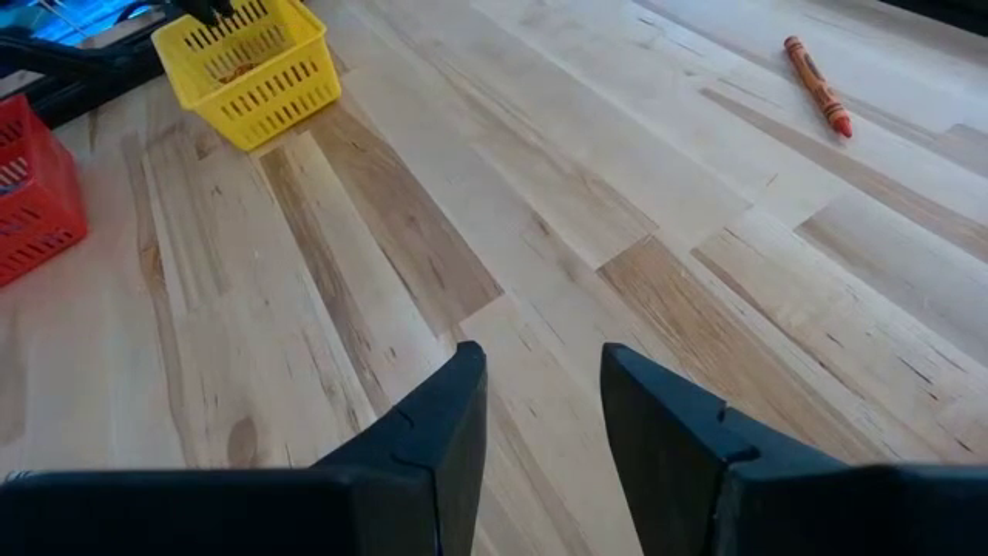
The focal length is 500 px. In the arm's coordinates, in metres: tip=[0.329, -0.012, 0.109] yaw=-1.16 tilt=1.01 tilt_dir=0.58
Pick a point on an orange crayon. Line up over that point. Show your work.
Orange crayon: pixel (839, 116)
Where the gripper would land: (603, 492)
Offset right in the image ≈ 0.151 m
Offset up in the image ≈ 0.187 m
Image right, in the arm's axes = (cos(yaw), sin(yaw)) = (cos(-1.16), sin(-1.16)) = (0.399, -0.917)
Image up, in the arm's axes = (-sin(yaw), cos(yaw)) = (0.917, 0.399)
Move = offset right × image right + offset up × image up = 0.151 × (0.399, -0.917) + 0.187 × (0.917, 0.399) = (0.232, -0.064) m
Target = tip + move = (0.329, -0.012) + (0.232, -0.064) = (0.561, -0.076) m
Distance to move = √(0.232² + (-0.064)²) = 0.241 m
Lined up already (within 0.02 m)? 0.241 ≥ 0.02, so no
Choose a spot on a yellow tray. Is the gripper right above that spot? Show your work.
Yellow tray: pixel (249, 107)
Where the gripper would land: (603, 492)
Offset right in the image ≈ -0.221 m
Offset up in the image ≈ 0.263 m
Image right, in the arm's axes = (cos(yaw), sin(yaw)) = (cos(-1.16), sin(-1.16)) = (0.399, -0.917)
Image up, in the arm's axes = (-sin(yaw), cos(yaw)) = (0.917, 0.399)
Move = offset right × image right + offset up × image up = -0.221 × (0.399, -0.917) + 0.263 × (0.917, 0.399) = (0.153, 0.308) m
Target = tip + move = (0.329, -0.012) + (0.153, 0.308) = (0.482, 0.296) m
Distance to move = √(0.153² + 0.308²) = 0.344 m
Lined up (within 0.02 m)? 0.344 ≥ 0.02, so no
